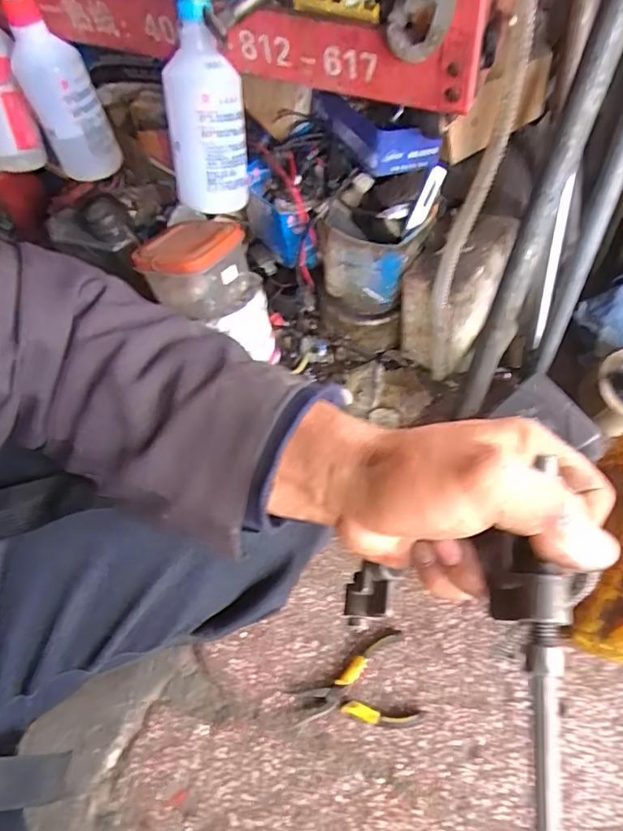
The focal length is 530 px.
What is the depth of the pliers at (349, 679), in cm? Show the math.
Edge pixels: (297, 710), (423, 711)
Actual size parallel to the image plane: about 14.0 cm
Size in pixels = sqrt((423 - 297)^2 + (711 - 710)^2) = 126 px
Depth = focal length * actual size / size in pixels = 530 * 14.0 / 126 = 58.9 cm
